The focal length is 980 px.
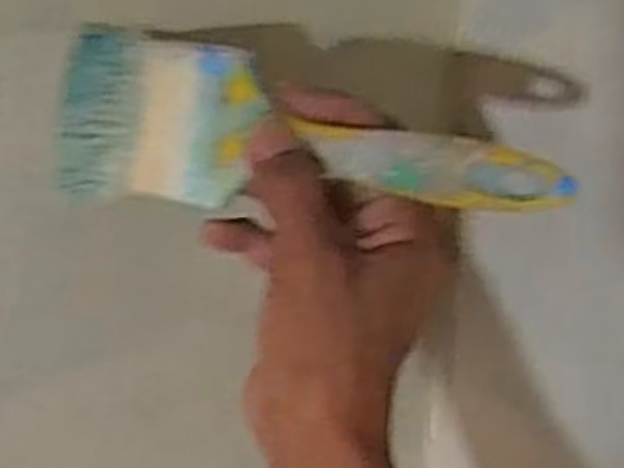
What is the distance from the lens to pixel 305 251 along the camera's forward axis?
1.111ft

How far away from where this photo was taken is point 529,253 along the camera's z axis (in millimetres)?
562

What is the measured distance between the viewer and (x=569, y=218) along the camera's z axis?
541 mm

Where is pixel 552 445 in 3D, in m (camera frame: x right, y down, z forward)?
(0.146, 0.129, 0.609)

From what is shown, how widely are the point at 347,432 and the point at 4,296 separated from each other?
152 millimetres

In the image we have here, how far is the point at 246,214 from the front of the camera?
40.1 cm

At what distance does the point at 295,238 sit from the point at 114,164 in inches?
3.61

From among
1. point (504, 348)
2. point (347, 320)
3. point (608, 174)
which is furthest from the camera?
point (504, 348)

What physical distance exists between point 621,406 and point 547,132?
0.158 m

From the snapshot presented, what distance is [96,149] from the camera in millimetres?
384

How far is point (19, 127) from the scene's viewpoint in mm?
361

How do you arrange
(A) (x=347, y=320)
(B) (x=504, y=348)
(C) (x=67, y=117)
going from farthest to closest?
(B) (x=504, y=348)
(C) (x=67, y=117)
(A) (x=347, y=320)

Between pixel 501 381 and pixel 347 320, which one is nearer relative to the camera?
pixel 347 320

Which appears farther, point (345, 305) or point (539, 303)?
point (539, 303)

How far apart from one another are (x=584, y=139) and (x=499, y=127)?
0.046 meters

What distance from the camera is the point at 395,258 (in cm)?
34.8

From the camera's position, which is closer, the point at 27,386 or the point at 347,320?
the point at 347,320

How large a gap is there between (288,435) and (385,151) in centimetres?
10.8

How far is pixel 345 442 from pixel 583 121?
0.881 ft

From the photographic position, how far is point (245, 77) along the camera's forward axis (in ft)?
1.218

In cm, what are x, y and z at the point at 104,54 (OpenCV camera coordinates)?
(-8.1, -7.1, 37.9)

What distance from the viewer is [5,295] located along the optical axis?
0.385m

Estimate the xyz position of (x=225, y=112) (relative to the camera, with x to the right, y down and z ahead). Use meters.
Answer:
(-0.033, -0.047, 0.374)
